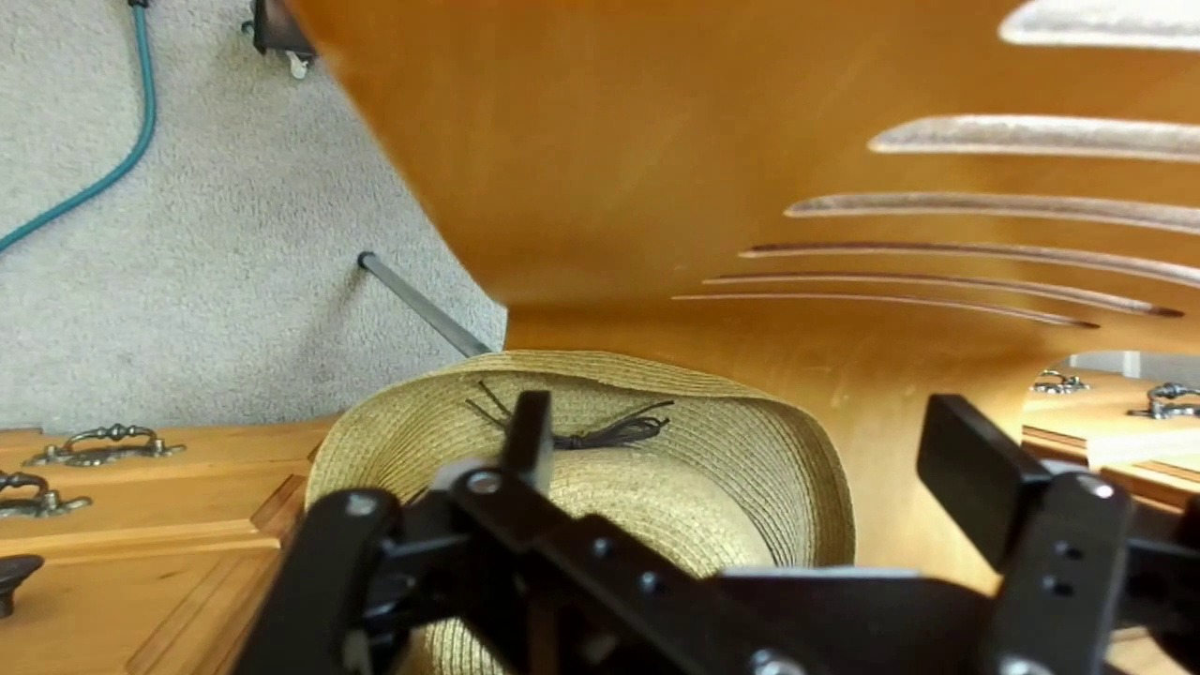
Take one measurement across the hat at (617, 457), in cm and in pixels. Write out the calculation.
Actual size ≈ 30.9 cm
Endpoints: (350, 408), (849, 500)
Apparent size = √((849 - 350)² + (500 - 408)²) = 507 px
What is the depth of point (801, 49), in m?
0.106
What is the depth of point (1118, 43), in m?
0.111
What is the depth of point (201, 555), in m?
0.342
